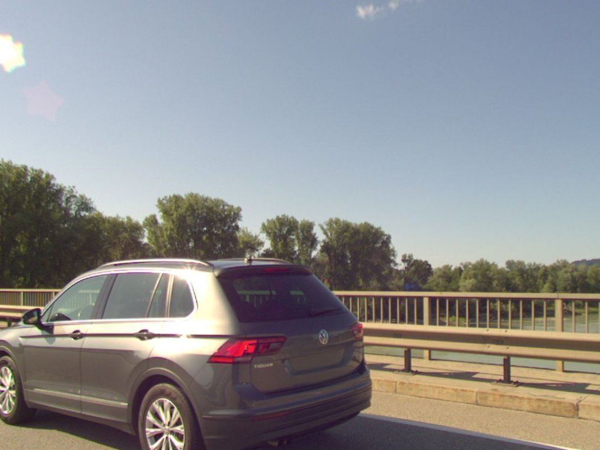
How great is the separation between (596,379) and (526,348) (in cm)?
122

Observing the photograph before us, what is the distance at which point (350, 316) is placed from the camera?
4.38 meters

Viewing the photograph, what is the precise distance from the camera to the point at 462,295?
8498 mm

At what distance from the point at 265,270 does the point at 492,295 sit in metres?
4.95

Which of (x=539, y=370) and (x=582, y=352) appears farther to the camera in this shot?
(x=539, y=370)

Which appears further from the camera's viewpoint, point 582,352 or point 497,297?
point 497,297

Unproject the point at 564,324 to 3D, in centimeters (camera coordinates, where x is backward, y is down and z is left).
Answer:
(-753, 124, -336)

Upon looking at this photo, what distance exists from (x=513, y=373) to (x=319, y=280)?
4172 millimetres

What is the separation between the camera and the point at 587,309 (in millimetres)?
7452

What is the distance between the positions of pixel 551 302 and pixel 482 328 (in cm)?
160

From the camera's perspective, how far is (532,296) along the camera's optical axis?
7.92 meters

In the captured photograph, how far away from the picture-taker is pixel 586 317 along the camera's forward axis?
7386mm

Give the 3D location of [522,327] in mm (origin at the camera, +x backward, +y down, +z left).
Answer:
(-8036, 1364, -3014)

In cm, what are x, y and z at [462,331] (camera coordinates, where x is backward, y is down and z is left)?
(-694, 123, -192)

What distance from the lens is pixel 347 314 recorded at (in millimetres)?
4382

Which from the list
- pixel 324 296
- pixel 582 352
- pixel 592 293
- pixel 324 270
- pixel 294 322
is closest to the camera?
pixel 294 322

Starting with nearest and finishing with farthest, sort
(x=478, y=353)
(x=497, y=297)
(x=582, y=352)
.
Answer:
(x=582, y=352)
(x=478, y=353)
(x=497, y=297)

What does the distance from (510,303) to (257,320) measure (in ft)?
17.8

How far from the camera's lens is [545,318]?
779 cm

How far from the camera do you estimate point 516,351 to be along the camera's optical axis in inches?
258

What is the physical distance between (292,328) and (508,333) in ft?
12.1

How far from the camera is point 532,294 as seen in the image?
792cm

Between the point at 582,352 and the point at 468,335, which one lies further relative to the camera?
the point at 468,335
